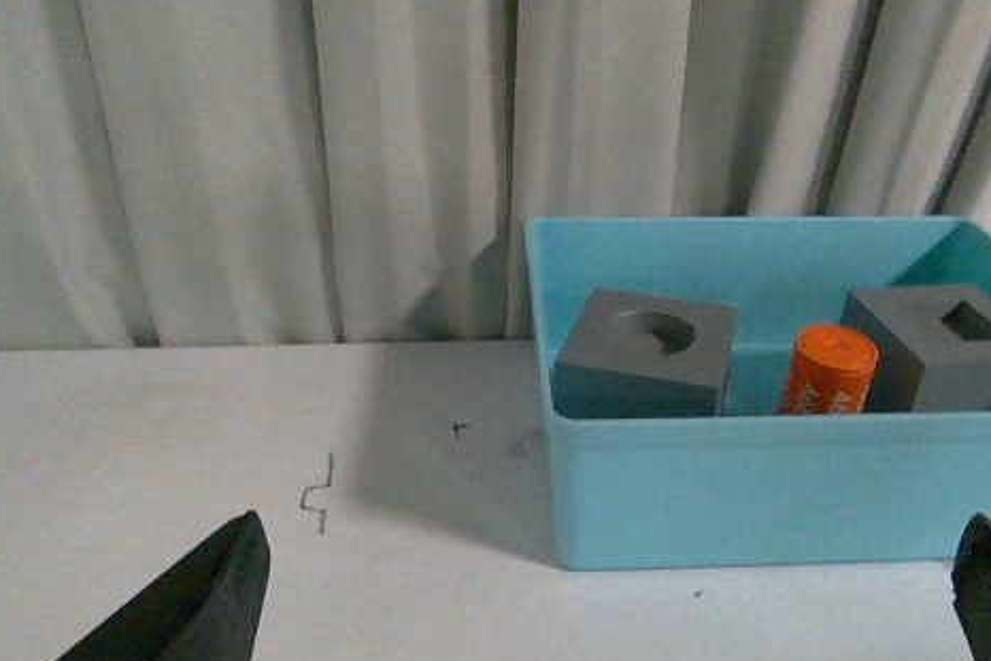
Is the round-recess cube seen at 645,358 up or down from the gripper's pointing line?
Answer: down
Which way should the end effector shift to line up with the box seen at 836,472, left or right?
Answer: right
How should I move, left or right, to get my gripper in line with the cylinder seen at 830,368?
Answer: right
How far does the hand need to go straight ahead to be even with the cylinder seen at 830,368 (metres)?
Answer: around 0.301 metres
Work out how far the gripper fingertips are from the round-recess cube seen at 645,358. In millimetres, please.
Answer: around 368 millimetres
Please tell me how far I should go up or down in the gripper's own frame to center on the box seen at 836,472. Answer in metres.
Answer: down by 0.184 metres
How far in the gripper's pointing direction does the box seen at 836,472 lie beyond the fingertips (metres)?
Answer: around 0.241 metres
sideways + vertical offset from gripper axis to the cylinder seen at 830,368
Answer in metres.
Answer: right by 0.156 metres / down by 0.163 metres
